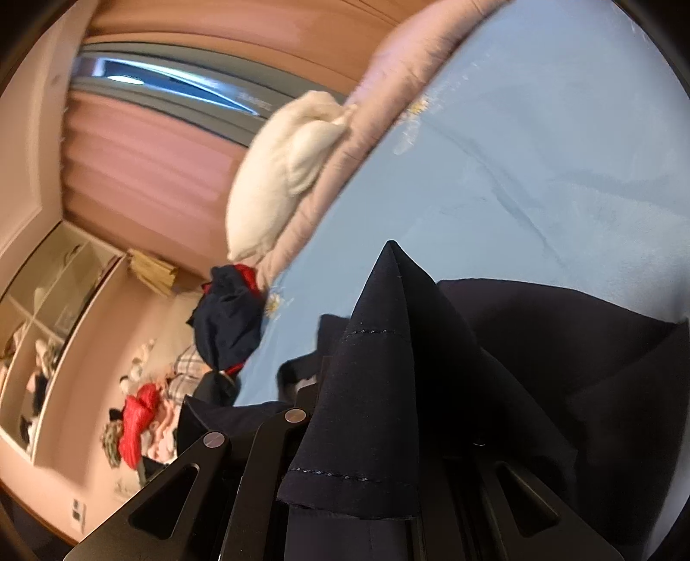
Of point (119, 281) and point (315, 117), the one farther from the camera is point (119, 281).
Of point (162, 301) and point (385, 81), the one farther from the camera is point (162, 301).
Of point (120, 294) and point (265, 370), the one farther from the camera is point (120, 294).
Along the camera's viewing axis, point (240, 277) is 0.730 meters out.
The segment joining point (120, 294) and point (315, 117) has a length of 1.644 meters.
